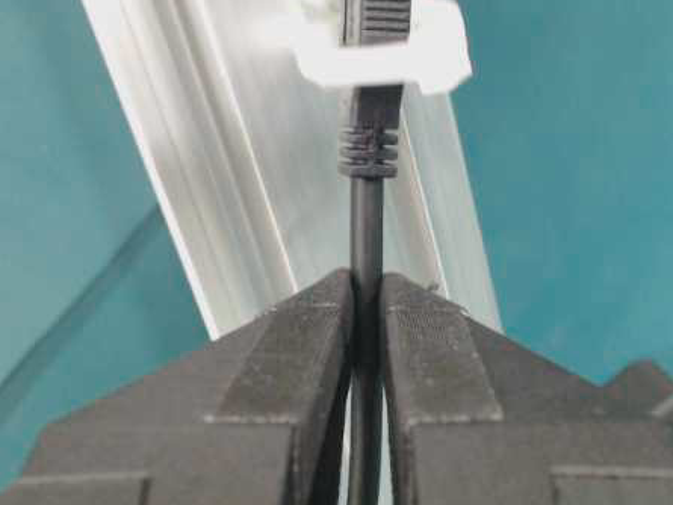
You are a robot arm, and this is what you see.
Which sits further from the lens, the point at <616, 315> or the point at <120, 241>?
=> the point at <616, 315>
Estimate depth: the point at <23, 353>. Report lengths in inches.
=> 8.7 inches
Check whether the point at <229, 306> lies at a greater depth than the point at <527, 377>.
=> yes
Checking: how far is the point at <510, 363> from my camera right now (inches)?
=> 4.0 inches
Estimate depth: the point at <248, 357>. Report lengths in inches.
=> 4.2 inches
